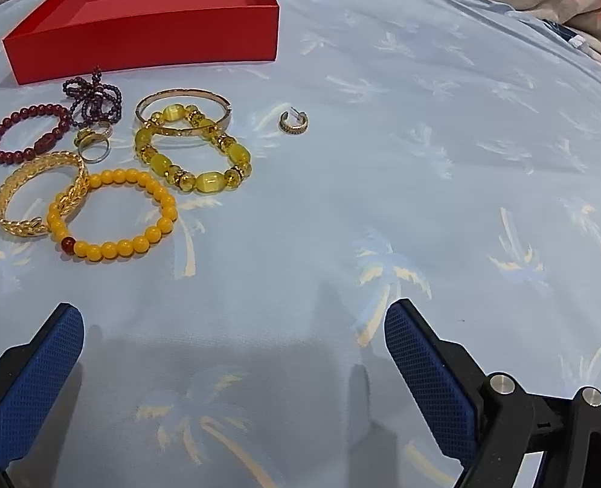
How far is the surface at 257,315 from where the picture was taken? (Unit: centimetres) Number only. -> 14
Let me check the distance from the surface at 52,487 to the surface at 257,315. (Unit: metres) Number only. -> 0.10
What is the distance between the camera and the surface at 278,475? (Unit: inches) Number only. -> 4
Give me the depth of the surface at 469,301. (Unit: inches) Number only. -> 6
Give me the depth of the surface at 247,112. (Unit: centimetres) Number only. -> 23
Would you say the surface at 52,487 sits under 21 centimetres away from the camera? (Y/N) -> Y
